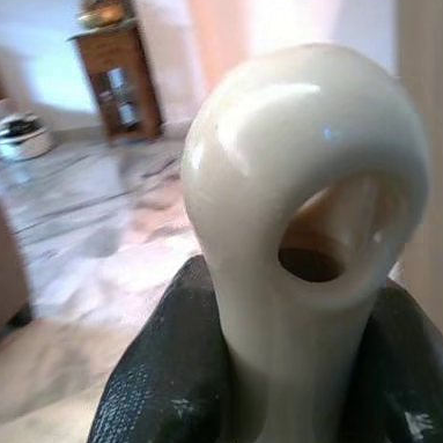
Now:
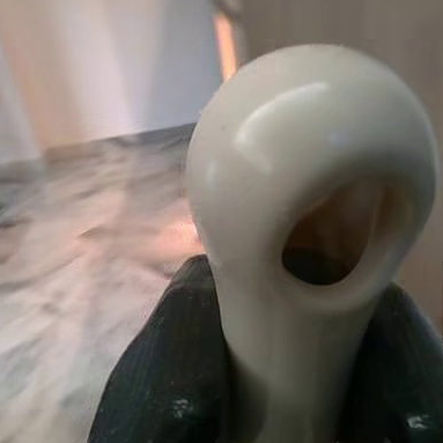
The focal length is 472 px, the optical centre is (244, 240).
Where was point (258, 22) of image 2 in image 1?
out of view
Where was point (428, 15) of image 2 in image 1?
out of view
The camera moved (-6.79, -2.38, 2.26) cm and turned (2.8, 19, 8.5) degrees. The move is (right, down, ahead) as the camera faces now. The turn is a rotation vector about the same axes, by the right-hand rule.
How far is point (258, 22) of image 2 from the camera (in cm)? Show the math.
Same point in image 1: out of view, so can't triangulate
Estimated depth ≈ 80.1 cm
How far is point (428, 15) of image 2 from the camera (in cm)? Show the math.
Same point in image 1: out of view, so can't triangulate
Estimated depth ≈ 81.4 cm
